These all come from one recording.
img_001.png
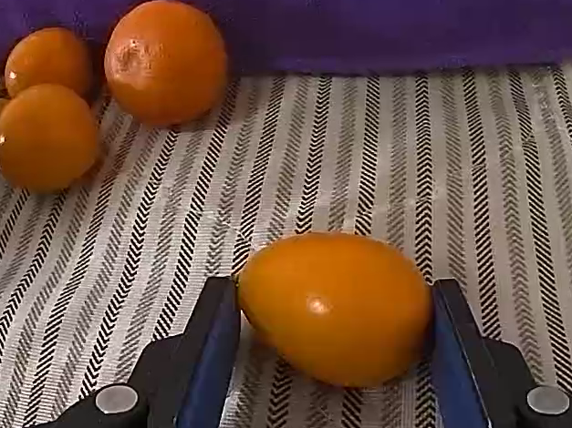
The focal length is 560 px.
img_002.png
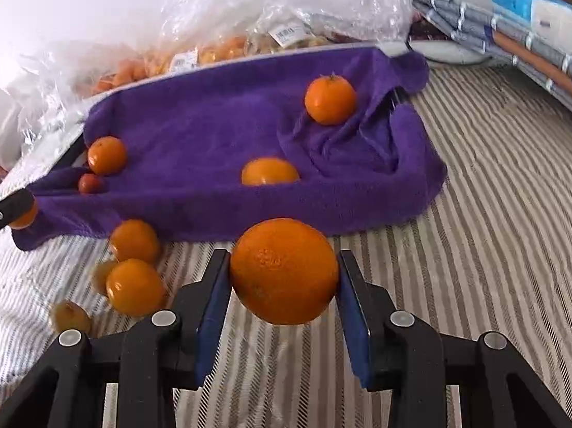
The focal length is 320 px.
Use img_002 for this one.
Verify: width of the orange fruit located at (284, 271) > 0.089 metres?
no
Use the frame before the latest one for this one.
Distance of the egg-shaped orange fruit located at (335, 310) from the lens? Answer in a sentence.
The egg-shaped orange fruit located at (335, 310) sits 0.099 metres from the camera.
